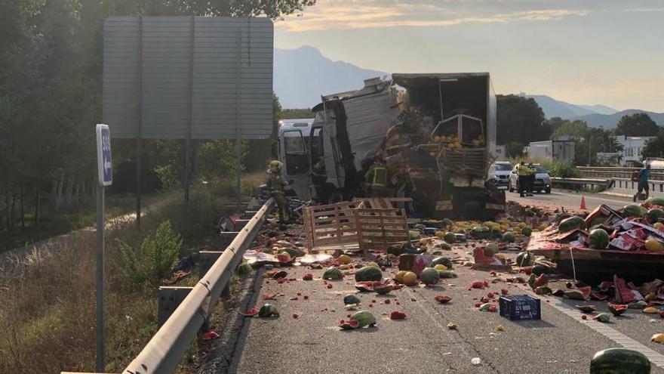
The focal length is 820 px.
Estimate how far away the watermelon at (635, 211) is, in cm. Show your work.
Edges: (622, 210), (645, 210)
Actual size ≈ 35.9 cm
Size in the image = 645 − 622 = 23 px
Depth = focal length × actual size ÷ size in the image = 820 × 35.9 ÷ 23 = 1279.9 cm
